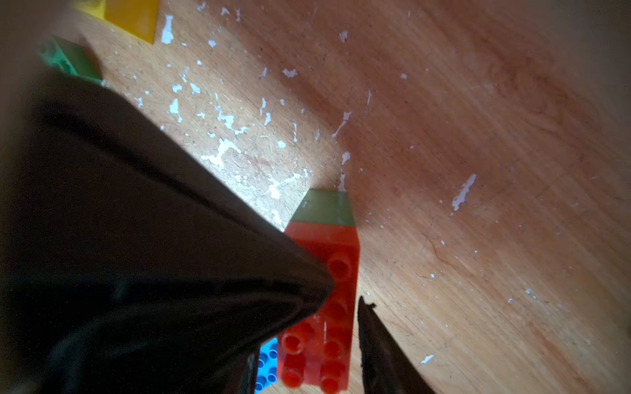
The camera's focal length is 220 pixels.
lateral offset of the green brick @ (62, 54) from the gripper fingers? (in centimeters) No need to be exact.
19cm left.
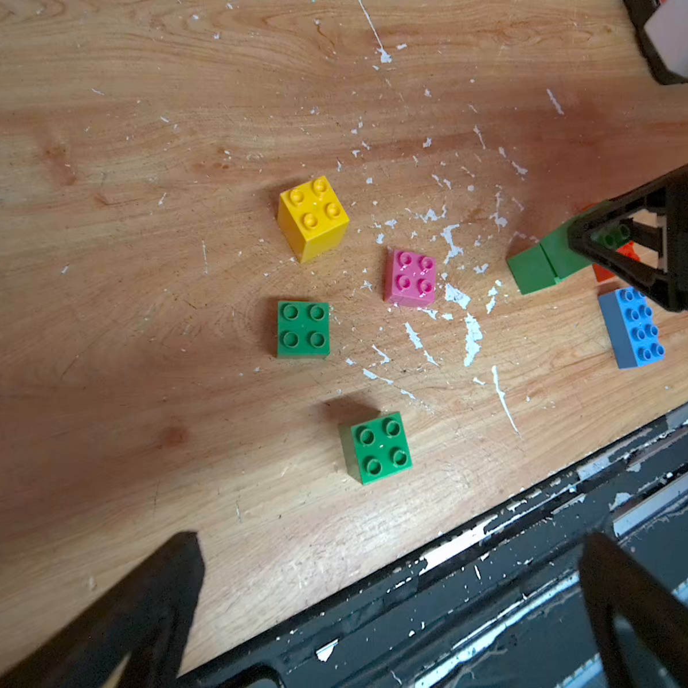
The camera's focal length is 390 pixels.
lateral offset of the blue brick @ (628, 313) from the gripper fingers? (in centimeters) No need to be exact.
20cm right.
